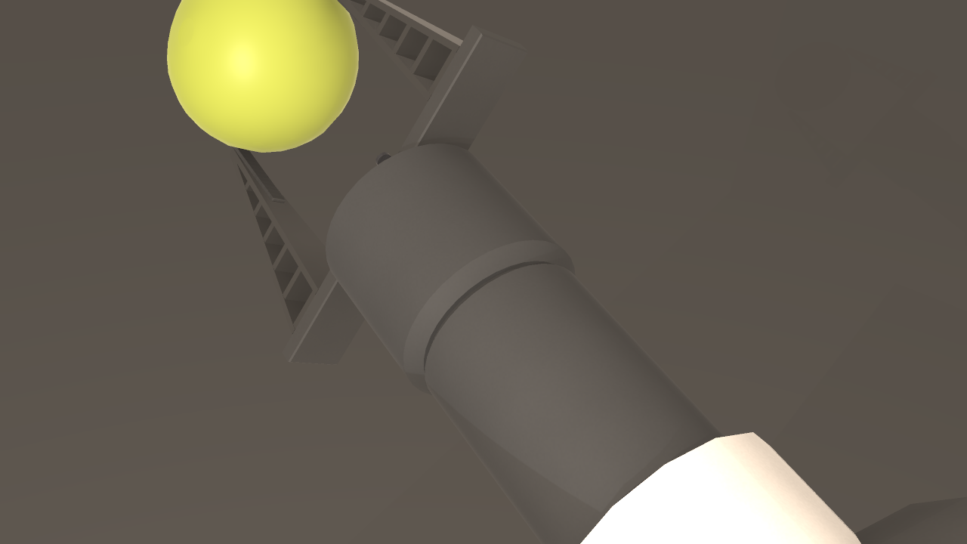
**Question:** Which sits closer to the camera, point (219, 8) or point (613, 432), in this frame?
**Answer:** Closer: point (613, 432)

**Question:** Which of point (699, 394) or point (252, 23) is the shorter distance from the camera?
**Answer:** Point (252, 23) is nearer the lens.

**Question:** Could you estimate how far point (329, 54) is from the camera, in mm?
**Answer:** Depth: 390 mm.

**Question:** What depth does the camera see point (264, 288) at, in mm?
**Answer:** That's 1913 mm.

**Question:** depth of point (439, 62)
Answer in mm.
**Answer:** Depth: 350 mm.

